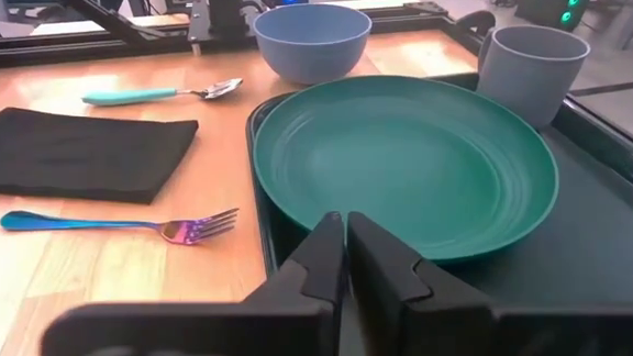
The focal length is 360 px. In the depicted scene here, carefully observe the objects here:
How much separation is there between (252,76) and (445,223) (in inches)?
12.98

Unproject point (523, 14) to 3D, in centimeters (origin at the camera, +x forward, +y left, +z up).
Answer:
(309.3, -181.1, 142.7)

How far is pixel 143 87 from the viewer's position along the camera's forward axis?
18.40 inches

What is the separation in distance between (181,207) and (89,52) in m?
0.379

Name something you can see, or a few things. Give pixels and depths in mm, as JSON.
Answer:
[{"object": "cup", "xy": [530, 69], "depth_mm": 329}, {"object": "plate", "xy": [404, 164], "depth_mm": 343}]

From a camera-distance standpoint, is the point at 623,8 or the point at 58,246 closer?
the point at 58,246

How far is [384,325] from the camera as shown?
7.3cm

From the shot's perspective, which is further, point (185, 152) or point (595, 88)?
point (595, 88)

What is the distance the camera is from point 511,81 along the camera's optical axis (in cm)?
34.7

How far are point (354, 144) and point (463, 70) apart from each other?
24.7 cm

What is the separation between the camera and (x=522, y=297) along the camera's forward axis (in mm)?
241

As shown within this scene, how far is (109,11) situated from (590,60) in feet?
9.915

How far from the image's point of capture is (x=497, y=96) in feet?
1.198

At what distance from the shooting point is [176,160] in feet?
1.124

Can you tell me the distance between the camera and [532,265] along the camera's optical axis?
0.852 ft

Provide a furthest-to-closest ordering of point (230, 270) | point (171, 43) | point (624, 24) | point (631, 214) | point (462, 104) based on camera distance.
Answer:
point (624, 24) > point (171, 43) > point (462, 104) > point (631, 214) > point (230, 270)

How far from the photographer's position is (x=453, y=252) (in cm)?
25.6

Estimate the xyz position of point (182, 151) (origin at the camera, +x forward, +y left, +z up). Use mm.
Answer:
(355, 133, 27)
